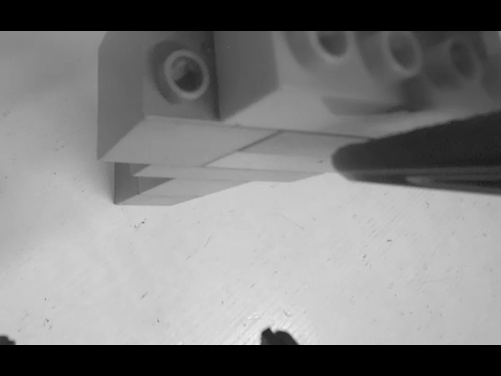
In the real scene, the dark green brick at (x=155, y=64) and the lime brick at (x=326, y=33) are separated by 3.2 cm, point to point.
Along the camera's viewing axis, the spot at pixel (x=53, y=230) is 18.3 cm out.
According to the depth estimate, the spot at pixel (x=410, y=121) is 9.4 cm from the camera.
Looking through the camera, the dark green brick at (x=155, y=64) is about 7.8 cm away.
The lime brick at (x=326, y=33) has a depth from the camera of 7.8 cm.
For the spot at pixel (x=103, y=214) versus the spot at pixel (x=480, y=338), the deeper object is the spot at pixel (x=480, y=338).
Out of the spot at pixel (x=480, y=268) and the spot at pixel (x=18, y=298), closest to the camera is the spot at pixel (x=18, y=298).
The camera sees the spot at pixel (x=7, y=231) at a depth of 17.1 cm.
